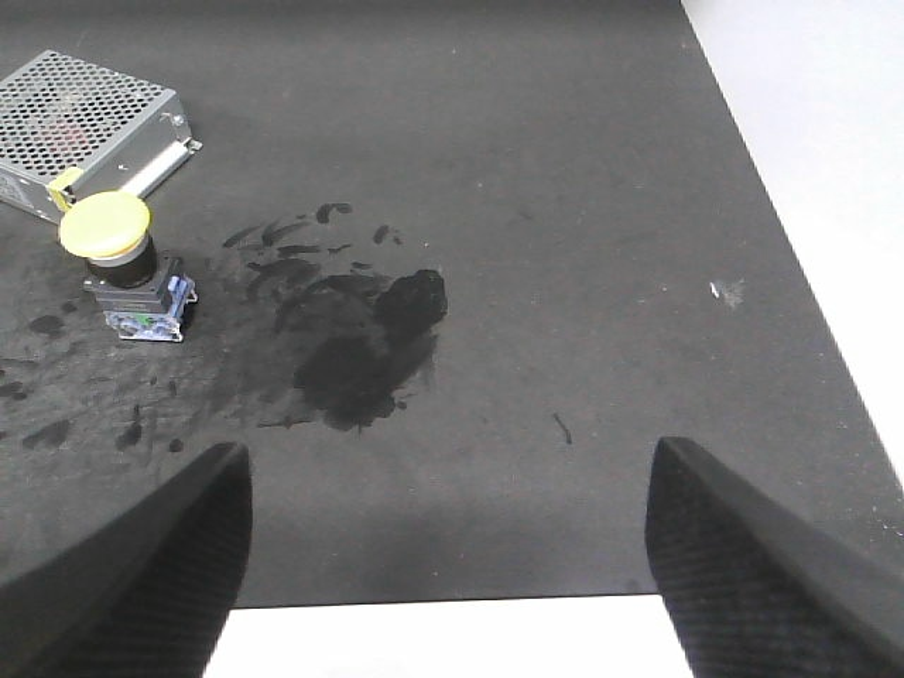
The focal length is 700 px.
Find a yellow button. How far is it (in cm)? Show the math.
Location: (105, 225)
Opposite edges: (61, 224), (149, 224)
Apparent size = 149 - 61 = 88 px
Real size ~ 3.8 cm
Distance = focal length * real size / apparent size = 700 * 3.8 / 88 = 30.2 cm
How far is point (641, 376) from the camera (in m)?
0.352
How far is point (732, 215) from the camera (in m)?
0.418
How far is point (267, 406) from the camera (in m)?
0.343
